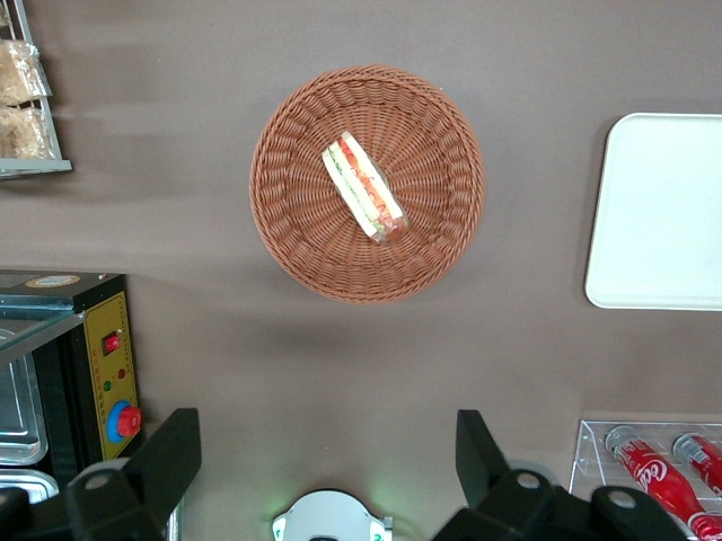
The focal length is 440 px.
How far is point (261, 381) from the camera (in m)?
0.68
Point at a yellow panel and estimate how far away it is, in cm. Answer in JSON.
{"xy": [108, 369], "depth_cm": 59.3}
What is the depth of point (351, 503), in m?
0.70
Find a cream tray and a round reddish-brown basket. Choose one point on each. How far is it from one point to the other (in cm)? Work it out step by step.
Cream tray: at (665, 214), depth ≈ 59.7 cm
Round reddish-brown basket: at (282, 231), depth ≈ 58.6 cm
Difference across the image ≈ 52.3 cm
Depth difference = 59.7 - 58.6 = 1.1 cm
Straight-line distance = √(difference across the image² + depth difference²) = √(52.3² + 1.1²) = 52.3 cm
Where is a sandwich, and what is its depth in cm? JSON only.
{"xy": [364, 188], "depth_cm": 50.3}
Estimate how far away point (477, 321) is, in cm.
64.4
